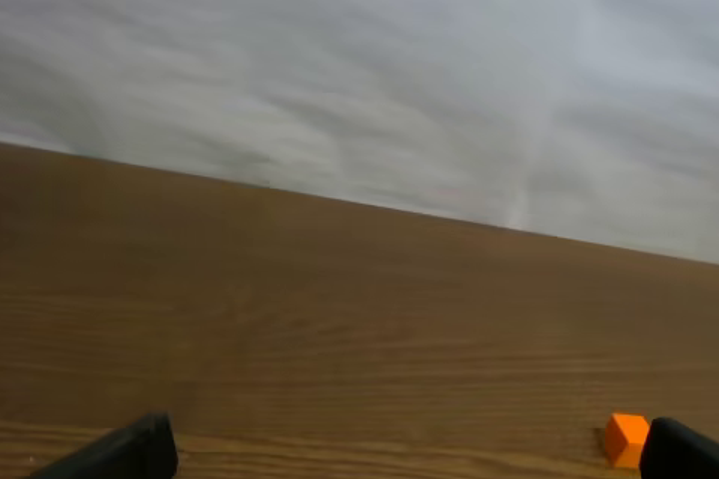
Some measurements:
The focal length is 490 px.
[request] left or right of the gripper, the orange cube?
[reply] right
[request] How far away along the pointing direction is the orange cube from the gripper fingertips, in m?
[reply] 0.194
